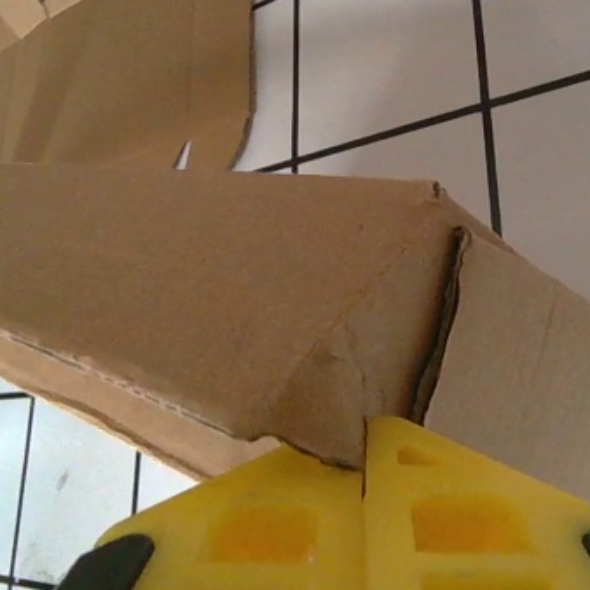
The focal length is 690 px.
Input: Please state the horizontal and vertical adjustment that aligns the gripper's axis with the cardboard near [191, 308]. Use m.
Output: Left: 0.023 m / up: 0.018 m.
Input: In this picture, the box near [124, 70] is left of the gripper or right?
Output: Left.
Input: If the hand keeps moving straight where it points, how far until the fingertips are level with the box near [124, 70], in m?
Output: 0.361 m.
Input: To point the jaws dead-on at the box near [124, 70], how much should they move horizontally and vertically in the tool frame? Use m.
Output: Left: 0.144 m / down: 0.043 m.
